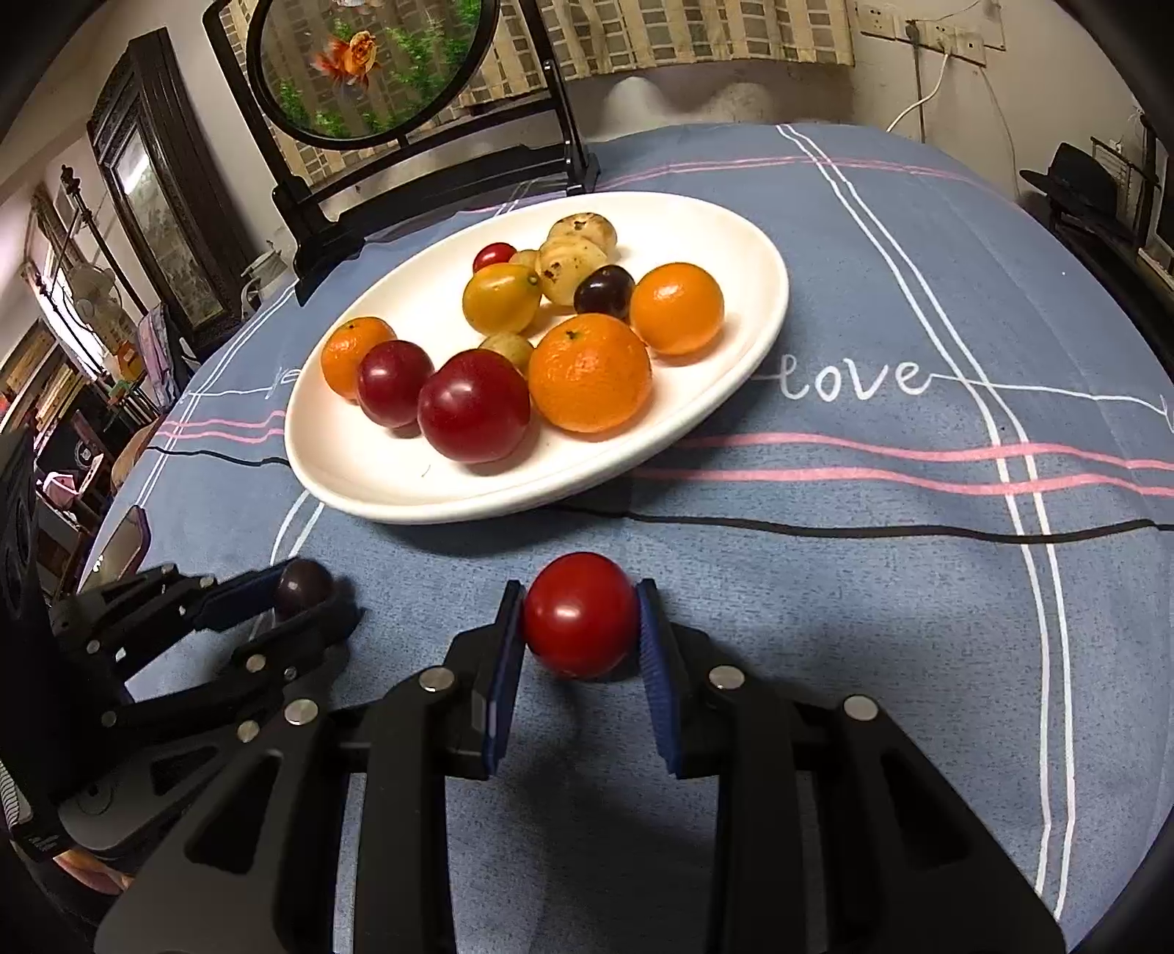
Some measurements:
If the robot was trying to centre the white plate located at 368,472, did its aim overshoot to the right?
=> yes
If the camera were level and pointing due north, would the white plate located at 368,472 be toward the west or east?
=> west
